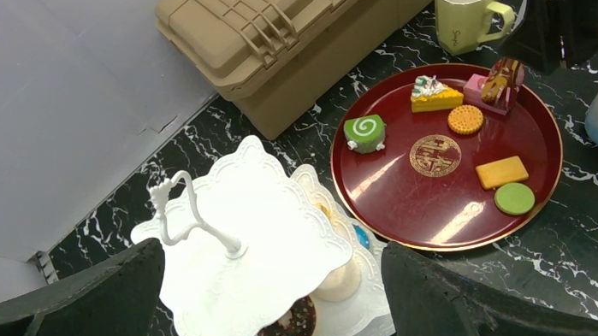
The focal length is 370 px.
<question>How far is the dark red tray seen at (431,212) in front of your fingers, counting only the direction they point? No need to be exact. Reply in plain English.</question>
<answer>Still 23 cm.</answer>
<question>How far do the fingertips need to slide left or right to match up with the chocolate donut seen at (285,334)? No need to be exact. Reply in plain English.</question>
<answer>1 cm to the right, more or less.</answer>
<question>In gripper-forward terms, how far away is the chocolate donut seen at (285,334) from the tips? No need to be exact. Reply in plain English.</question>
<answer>Estimated 5 cm.</answer>
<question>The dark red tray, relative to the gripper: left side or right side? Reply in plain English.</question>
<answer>right</answer>
